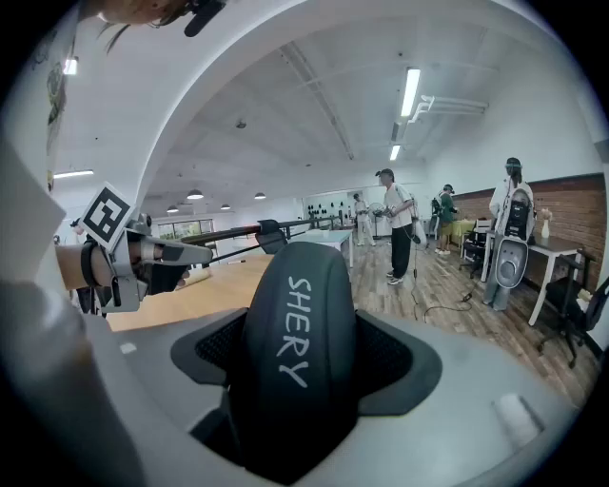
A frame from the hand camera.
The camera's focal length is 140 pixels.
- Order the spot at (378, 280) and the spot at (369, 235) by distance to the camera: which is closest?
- The spot at (378, 280) is closer to the camera.
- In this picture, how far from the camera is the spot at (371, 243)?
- The depth is 4.49 metres.
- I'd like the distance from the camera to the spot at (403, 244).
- Maybe 1.76 metres.
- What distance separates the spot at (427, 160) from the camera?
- I'd say 3.57 metres.
